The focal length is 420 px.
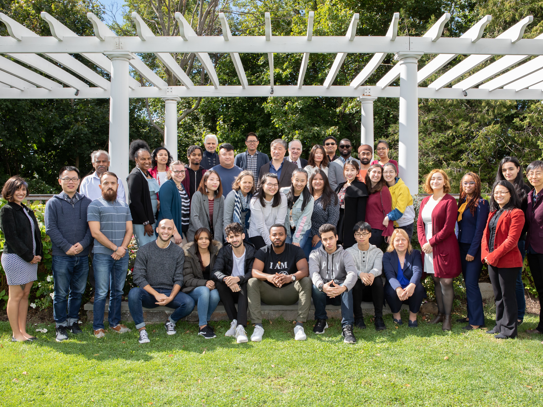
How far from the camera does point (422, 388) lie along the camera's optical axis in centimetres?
317

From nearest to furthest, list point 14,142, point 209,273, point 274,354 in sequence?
point 274,354, point 209,273, point 14,142

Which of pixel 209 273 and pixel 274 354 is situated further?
pixel 209 273

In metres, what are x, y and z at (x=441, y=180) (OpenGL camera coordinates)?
(1.85, 0.25, -4.54)

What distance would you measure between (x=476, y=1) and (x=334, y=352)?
18.4 metres

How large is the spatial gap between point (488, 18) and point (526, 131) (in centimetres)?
1193

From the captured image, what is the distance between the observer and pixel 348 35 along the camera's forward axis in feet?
19.2

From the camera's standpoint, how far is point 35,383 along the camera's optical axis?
3.36 m

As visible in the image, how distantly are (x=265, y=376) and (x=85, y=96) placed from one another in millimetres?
7297

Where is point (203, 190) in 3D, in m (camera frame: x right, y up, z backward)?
(-0.81, 0.15, -5.04)

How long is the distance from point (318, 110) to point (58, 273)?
44.8 ft

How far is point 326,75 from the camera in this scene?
15.2 m

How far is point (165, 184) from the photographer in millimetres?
4929

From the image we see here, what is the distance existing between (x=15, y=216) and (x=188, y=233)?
1751 mm

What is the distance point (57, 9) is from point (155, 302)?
15.2 metres

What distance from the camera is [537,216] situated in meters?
4.10

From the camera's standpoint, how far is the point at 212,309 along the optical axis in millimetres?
4640

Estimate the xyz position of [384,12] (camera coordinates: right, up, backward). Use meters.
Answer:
(4.83, 8.17, -17.88)

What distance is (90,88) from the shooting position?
8625mm

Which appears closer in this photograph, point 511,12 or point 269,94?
point 269,94

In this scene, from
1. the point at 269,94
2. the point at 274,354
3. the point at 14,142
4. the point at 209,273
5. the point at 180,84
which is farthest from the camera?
the point at 180,84

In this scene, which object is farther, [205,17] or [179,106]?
[179,106]

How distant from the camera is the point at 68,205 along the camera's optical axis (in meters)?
4.42
